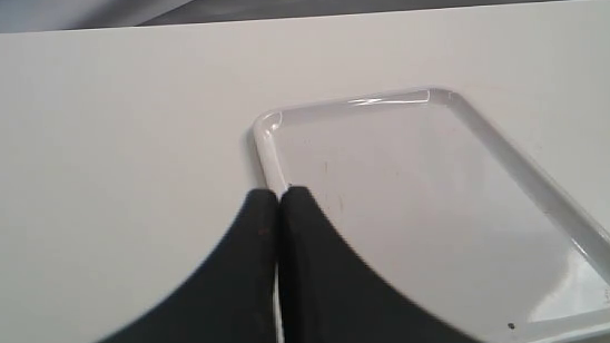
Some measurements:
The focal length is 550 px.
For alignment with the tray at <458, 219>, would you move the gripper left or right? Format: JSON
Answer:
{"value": "right"}
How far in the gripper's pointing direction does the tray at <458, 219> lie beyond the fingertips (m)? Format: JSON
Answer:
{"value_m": 0.217}
